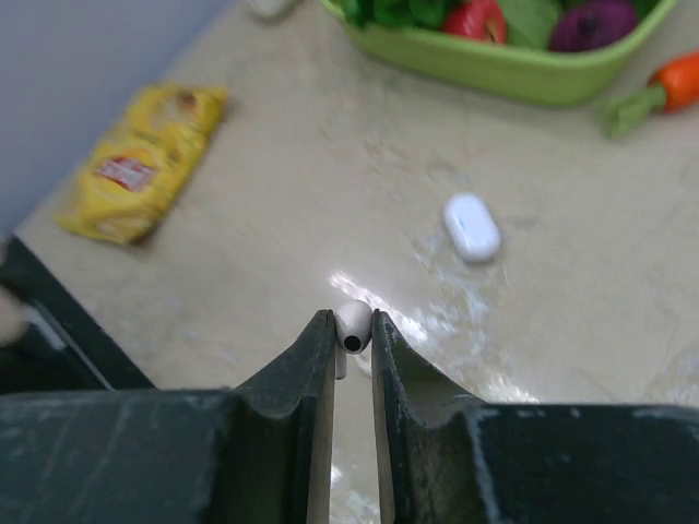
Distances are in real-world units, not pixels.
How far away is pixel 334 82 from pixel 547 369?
0.408 metres

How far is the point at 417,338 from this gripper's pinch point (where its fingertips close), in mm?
235

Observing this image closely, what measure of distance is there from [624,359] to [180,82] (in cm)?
64.5

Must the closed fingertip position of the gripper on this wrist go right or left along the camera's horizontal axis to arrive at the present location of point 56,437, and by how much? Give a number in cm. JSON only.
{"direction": "left", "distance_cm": 2.1}

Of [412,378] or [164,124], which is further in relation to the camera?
[164,124]

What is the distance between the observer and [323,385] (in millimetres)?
86

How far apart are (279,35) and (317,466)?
64.6 centimetres

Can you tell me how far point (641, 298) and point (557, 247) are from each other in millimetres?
75

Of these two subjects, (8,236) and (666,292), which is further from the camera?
(8,236)

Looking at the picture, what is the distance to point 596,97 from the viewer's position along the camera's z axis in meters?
0.419

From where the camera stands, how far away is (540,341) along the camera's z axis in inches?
13.64

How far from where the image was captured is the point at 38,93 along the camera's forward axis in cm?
55.6

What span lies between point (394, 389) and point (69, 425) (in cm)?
5.7

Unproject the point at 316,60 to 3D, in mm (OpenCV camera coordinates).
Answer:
(-55, -271, 557)

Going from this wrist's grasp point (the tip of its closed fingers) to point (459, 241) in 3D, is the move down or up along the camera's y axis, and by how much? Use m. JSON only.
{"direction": "up", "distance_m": 0.042}

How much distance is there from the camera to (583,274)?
35.8 cm

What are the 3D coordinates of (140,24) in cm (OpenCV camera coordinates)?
(-31.1, -34.8, 60.5)

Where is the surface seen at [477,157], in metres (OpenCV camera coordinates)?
(0.120, -0.112, 0.432)

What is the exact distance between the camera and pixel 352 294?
0.409m

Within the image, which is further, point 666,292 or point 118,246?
point 118,246

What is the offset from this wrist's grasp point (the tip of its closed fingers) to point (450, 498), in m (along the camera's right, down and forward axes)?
(0.010, 0.004, -0.108)

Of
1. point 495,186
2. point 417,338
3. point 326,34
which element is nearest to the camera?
point 417,338

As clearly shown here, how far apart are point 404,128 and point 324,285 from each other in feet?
0.647

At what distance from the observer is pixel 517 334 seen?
353mm

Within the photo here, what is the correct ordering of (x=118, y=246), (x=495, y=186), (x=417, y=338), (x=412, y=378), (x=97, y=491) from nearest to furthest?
(x=97, y=491), (x=412, y=378), (x=417, y=338), (x=495, y=186), (x=118, y=246)

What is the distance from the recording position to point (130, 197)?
0.518 metres

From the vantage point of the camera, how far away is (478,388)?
0.345 m
